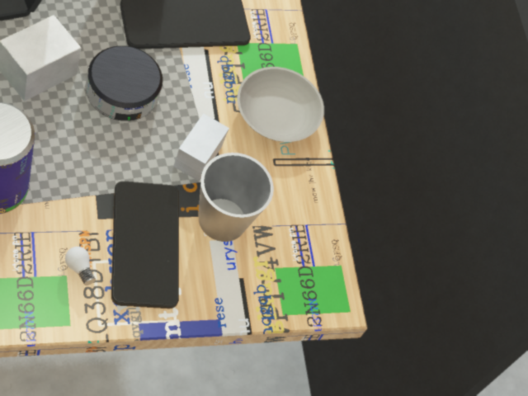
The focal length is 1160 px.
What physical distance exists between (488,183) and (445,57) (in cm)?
20.7

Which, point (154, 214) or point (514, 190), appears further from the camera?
point (514, 190)

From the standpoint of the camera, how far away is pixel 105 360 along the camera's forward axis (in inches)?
81.13

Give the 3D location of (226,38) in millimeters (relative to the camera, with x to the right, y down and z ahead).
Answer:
(-45, -192, 1395)

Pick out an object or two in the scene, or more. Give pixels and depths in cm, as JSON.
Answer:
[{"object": "cup", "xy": [233, 195], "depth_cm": 128.2}, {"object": "can", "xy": [124, 82], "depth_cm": 129.6}]

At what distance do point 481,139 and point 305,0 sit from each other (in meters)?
0.75

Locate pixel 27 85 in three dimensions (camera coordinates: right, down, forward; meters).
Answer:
(-0.259, -0.123, 1.271)

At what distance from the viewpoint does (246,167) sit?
4.081 feet

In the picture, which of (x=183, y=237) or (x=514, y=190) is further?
(x=514, y=190)

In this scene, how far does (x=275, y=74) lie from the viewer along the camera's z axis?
4.513ft

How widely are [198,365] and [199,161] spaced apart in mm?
900

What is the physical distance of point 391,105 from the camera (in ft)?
5.64

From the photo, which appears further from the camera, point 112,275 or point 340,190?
point 340,190

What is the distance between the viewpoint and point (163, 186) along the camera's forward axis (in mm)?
1274

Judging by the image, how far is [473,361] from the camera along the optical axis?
147.1cm

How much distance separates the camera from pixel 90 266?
1.22m

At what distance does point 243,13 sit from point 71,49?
0.24 meters

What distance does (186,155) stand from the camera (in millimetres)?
1270
